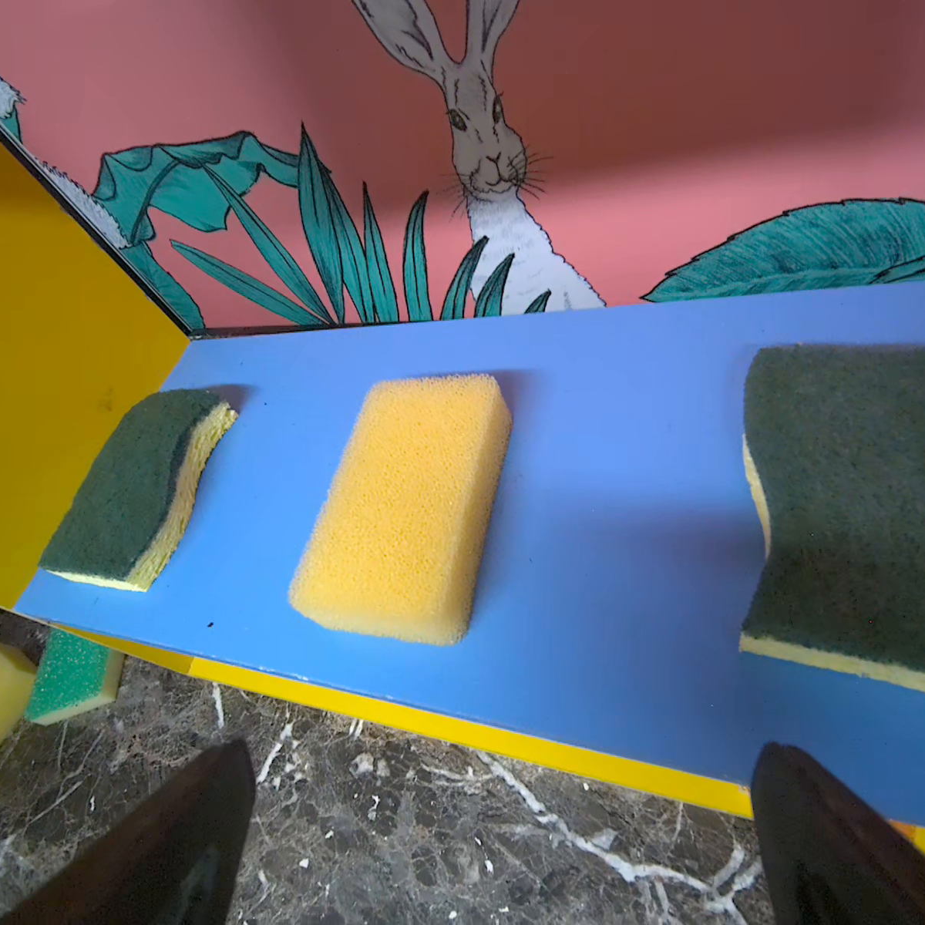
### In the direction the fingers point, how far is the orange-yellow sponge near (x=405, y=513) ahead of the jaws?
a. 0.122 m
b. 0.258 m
a

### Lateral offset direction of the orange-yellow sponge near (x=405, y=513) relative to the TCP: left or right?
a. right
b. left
b

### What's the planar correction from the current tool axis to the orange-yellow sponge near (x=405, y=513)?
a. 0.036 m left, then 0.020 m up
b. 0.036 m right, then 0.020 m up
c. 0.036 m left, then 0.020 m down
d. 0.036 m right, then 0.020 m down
c

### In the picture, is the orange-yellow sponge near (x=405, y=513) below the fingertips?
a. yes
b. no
b

